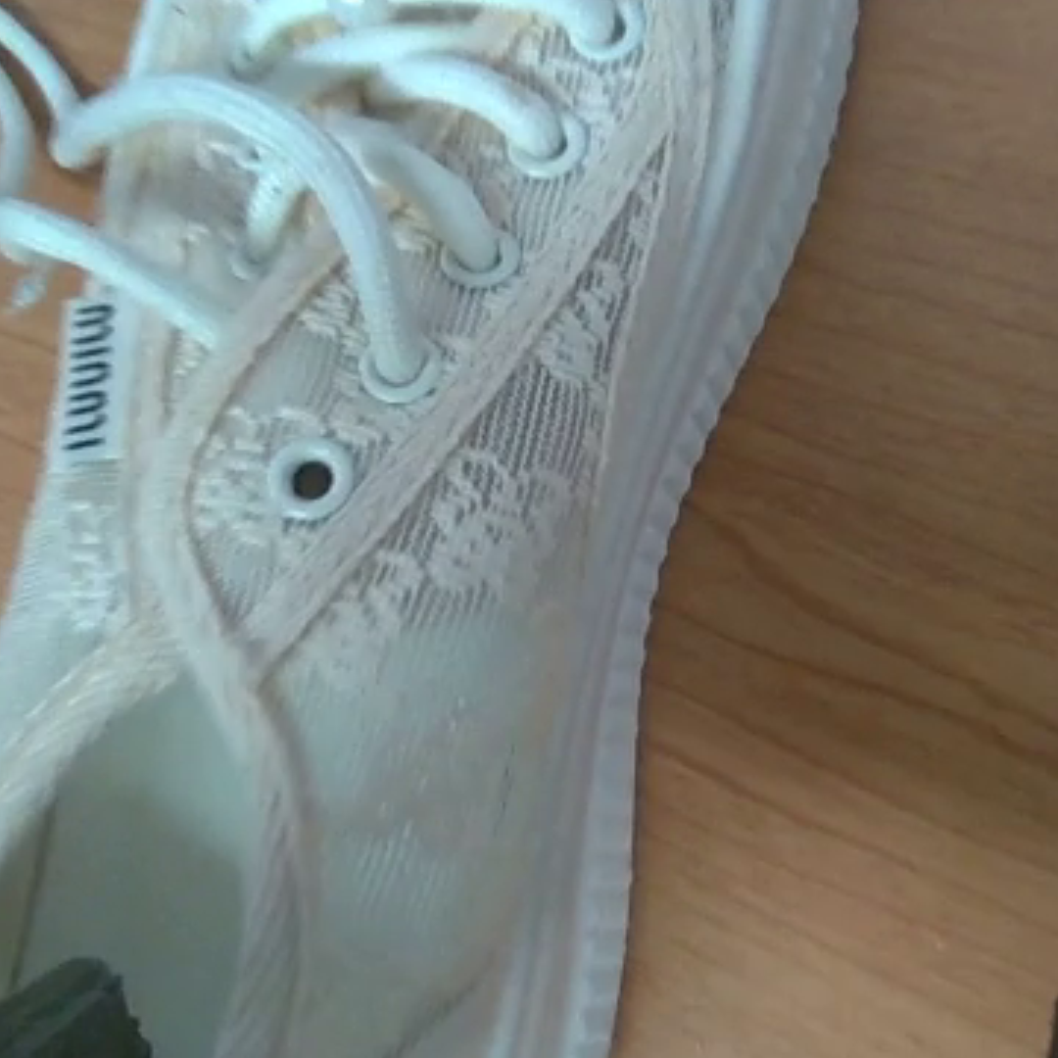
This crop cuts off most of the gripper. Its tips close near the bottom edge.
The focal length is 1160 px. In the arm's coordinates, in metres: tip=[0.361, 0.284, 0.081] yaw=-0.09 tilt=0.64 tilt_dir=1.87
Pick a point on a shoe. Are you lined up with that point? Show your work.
Shoe: at (454, 195)
Going straight down, the gripper lands at: (729, 918)
Error right in the image ≈ -0.020 m
Error up in the image ≈ 0.082 m
Image right, in the arm's axes = (cos(yaw), sin(yaw)) = (cos(-0.09), sin(-0.09)) = (0.996, -0.090)
Image up, in the arm's axes = (-sin(yaw), cos(yaw)) = (0.090, 0.996)
Move = error right * image right + error up * image up = -0.020 * (0.996, -0.090) + 0.082 * (0.090, 0.996) = (-0.013, 0.083) m
Target = tip + move = (0.361, 0.284) + (-0.013, 0.083) = (0.348, 0.367) m
Distance to move = sqrt((-0.013)^2 + 0.083^2) = 0.084 m
Lined up (within 0.02 m)? 0.084 >= 0.02, so no
